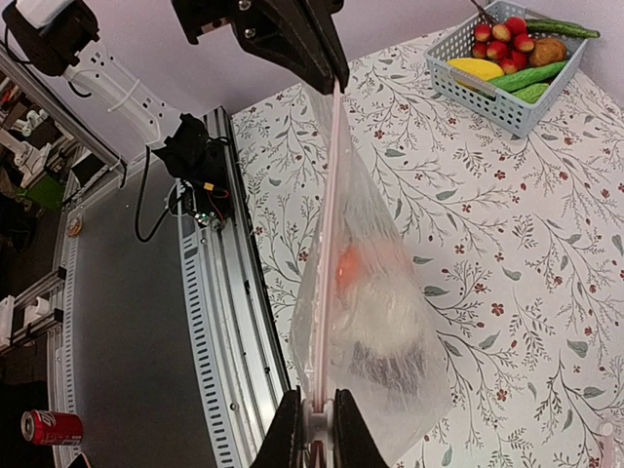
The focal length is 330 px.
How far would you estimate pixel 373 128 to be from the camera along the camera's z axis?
54.1cm

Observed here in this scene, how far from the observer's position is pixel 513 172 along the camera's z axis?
16.72 inches

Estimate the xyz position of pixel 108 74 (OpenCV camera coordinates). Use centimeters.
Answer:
(-27.7, -21.4, 35.8)

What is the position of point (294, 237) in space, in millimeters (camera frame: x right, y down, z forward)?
(-27, 7, 493)

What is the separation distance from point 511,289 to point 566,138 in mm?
280

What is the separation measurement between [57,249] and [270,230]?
2.176ft

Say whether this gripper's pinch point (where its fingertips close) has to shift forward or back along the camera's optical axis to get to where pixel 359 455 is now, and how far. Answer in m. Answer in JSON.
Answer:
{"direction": "back", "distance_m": 0.033}

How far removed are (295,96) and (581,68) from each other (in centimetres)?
60.6

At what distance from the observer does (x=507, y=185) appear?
0.419 meters

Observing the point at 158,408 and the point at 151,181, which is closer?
the point at 158,408

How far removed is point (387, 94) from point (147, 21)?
0.490 metres

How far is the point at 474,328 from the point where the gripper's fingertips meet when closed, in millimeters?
332

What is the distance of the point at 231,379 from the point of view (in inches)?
16.61

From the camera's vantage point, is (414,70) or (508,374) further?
(414,70)

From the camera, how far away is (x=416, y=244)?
16.86 inches

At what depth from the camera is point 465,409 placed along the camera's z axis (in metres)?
0.317

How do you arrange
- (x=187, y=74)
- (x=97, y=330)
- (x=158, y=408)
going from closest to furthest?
(x=158, y=408), (x=97, y=330), (x=187, y=74)

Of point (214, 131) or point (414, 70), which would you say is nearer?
point (414, 70)

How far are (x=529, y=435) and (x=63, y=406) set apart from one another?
80.8cm

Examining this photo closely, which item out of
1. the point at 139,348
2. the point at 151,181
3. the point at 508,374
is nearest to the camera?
the point at 508,374

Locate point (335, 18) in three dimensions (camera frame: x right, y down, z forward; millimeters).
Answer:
(48, -452, 601)

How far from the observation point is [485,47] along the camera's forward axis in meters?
0.500

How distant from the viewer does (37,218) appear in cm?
238.2

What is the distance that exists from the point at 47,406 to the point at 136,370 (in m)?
0.503

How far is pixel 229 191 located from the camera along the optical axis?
56.8cm

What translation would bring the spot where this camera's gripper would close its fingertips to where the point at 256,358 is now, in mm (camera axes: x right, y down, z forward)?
(-78, 118, 333)

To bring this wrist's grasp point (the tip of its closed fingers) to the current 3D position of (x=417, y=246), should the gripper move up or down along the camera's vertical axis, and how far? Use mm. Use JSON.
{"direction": "up", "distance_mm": 34}
